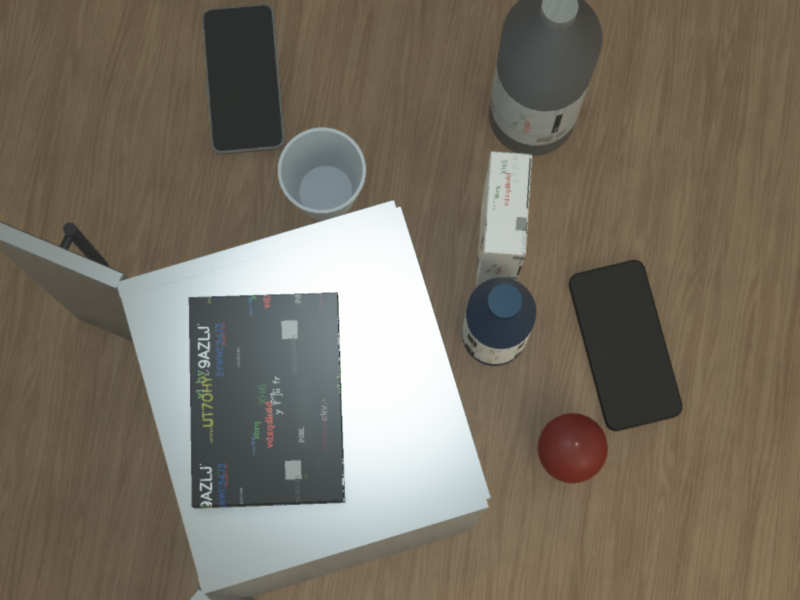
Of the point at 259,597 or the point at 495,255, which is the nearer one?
the point at 495,255

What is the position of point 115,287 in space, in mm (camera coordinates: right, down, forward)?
(-214, -9, 1285)

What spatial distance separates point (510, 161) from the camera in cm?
151.6

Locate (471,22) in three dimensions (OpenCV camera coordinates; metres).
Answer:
(0.072, -0.281, 1.730)

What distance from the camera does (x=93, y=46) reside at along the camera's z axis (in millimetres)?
1727

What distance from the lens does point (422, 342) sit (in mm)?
1277

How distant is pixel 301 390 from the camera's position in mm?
1250

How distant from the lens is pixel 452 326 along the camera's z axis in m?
1.675

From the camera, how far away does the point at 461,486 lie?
1.258m

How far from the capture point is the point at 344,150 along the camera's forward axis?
1.648 metres

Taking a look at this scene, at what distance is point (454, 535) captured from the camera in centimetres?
163.1

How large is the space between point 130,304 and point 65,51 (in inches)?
20.83

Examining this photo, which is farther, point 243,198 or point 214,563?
point 243,198

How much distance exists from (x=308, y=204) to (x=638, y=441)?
15.69 inches

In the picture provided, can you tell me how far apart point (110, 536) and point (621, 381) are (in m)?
0.515

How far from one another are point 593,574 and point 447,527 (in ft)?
0.950

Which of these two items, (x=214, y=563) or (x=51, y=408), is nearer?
(x=214, y=563)
